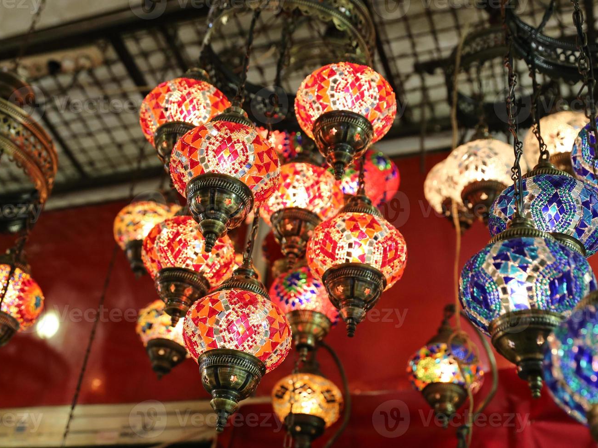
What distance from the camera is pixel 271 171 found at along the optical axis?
7.27 ft

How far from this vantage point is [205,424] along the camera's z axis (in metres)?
4.36

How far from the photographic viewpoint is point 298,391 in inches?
129

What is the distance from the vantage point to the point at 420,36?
15.4ft

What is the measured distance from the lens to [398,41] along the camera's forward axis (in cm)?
473

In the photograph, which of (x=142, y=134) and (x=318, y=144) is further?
(x=142, y=134)

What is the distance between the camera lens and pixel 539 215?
1.97m

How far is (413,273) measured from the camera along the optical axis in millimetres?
4420

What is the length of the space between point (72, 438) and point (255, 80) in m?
2.81

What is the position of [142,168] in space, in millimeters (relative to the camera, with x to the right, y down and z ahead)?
(-1333, -479, 5902)

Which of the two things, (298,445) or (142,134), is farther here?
(142,134)

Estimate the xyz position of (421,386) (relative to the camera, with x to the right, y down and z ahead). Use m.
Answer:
(0.57, 0.76, 3.23)

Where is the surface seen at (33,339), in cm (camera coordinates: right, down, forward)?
(-199, 87, 519)

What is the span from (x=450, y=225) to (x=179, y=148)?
2734 mm

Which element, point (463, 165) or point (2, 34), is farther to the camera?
point (2, 34)

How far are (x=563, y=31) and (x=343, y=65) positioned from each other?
2607 millimetres

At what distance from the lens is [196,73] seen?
2.91 metres

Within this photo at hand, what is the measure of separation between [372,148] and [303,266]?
68cm

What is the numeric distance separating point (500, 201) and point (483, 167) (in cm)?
96

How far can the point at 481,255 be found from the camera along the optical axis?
168 cm

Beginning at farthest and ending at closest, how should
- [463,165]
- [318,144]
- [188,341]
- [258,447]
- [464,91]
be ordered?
[464,91] → [258,447] → [463,165] → [318,144] → [188,341]

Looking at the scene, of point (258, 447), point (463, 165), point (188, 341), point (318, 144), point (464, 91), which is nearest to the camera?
point (188, 341)

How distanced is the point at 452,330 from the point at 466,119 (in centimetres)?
120
